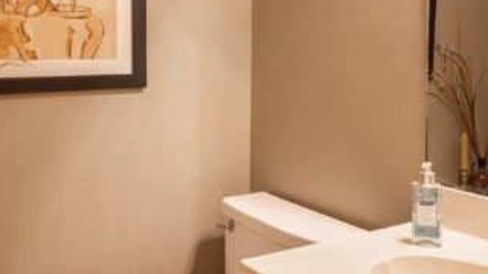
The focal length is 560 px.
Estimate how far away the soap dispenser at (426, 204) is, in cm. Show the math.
Edge pixels: (424, 161), (426, 245)
Real size ≈ 19.1 cm
Size in the image = sqrt((426 - 424)^2 + (245 - 161)^2) = 84 px
Distance = focal length * real size / size in the image = 560 * 19.1 / 84 = 127.3 cm
